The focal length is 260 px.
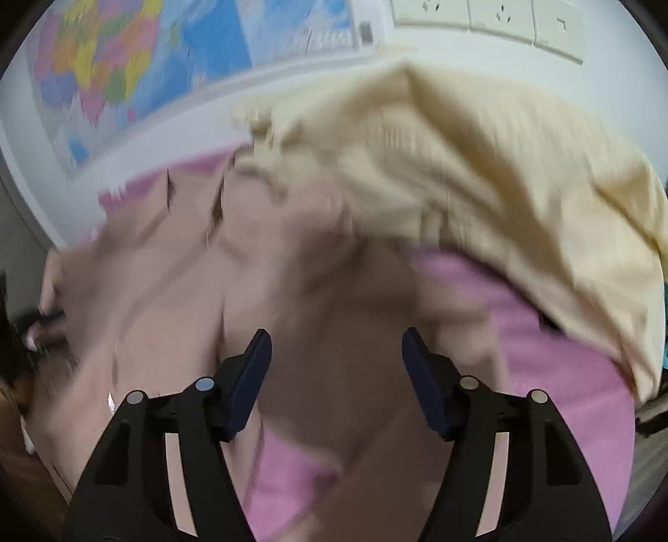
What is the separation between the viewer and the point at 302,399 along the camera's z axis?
5.99 inches

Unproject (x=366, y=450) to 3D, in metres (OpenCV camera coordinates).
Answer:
(0.018, 0.104, 0.123)

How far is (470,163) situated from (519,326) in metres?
0.123

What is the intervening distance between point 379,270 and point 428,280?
0.038 m

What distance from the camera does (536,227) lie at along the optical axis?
10.5cm

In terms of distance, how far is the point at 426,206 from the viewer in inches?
6.34

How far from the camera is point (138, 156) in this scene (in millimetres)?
378

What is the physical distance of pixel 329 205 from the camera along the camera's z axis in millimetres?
193

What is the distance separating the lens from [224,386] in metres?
0.074

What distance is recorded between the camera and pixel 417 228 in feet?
0.585

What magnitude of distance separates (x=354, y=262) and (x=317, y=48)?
10.39 inches

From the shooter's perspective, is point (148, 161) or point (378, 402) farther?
point (148, 161)

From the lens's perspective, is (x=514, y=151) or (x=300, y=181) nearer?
(x=514, y=151)

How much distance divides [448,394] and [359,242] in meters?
0.146

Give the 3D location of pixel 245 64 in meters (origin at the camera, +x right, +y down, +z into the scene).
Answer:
(-0.119, -0.274, 0.245)

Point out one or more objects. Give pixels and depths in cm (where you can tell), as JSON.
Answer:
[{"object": "pink cover", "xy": [555, 367]}, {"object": "pale yellow garment", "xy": [480, 175], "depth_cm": 11.7}, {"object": "coloured wall map", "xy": [138, 62]}]

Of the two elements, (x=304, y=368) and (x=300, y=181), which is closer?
(x=304, y=368)

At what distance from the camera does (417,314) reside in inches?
6.69
